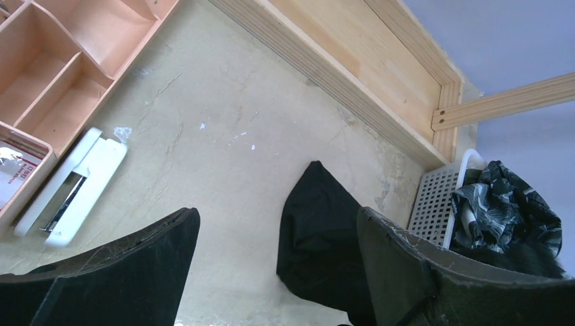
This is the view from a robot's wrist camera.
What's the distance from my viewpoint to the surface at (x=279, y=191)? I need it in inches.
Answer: 15.8
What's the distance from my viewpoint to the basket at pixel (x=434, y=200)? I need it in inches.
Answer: 20.9
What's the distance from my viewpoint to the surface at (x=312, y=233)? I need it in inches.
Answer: 16.1
